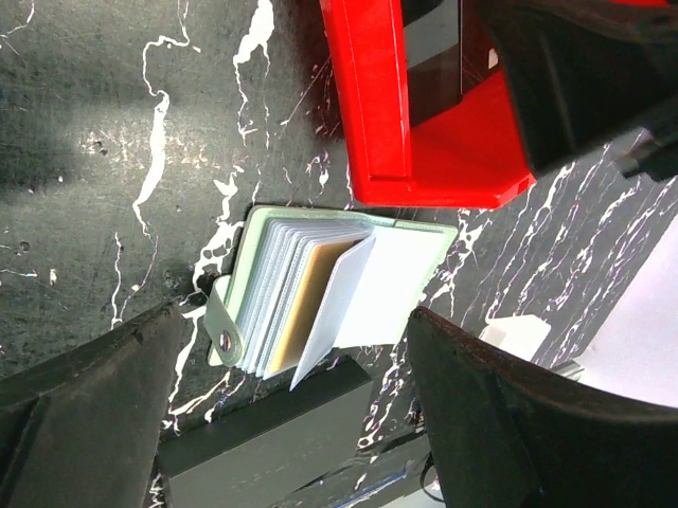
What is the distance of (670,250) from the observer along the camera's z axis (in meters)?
0.718

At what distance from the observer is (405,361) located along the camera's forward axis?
422 mm

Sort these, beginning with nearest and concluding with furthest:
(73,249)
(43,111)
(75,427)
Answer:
(75,427) < (43,111) < (73,249)

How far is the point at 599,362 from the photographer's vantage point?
80.7 centimetres

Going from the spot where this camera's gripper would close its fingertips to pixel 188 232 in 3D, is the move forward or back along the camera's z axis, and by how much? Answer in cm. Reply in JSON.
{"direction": "forward", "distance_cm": 6.5}

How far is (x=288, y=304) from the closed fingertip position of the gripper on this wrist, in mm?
95

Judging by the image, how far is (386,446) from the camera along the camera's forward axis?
0.500 metres

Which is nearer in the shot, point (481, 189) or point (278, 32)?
point (278, 32)

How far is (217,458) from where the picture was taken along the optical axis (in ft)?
0.917

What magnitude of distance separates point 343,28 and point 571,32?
0.263 ft

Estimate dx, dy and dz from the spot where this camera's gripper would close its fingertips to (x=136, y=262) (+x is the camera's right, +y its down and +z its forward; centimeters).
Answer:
(-7.9, -1.5, 5.6)

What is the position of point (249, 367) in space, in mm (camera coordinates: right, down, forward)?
(-52, 66, 260)

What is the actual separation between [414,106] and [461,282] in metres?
0.199

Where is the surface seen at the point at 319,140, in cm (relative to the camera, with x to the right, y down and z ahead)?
(-1.0, -5.8, 23.4)

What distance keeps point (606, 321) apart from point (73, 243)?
822mm

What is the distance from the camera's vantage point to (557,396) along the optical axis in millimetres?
78

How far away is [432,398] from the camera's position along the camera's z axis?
0.404 ft

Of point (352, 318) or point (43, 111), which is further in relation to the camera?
point (352, 318)

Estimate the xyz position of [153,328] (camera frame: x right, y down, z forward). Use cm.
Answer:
(-4.9, 2.0, 11.8)

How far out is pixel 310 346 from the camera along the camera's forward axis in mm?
266

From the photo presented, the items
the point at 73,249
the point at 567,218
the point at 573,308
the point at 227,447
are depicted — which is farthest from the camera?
the point at 573,308

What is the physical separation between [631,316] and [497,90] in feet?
2.142

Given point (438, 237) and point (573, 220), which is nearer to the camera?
point (438, 237)

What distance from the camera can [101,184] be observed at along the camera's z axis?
0.177 metres

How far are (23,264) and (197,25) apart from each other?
117 millimetres

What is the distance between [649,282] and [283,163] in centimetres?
72.4

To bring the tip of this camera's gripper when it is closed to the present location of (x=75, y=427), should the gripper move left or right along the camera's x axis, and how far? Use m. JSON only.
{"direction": "left", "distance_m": 0.031}
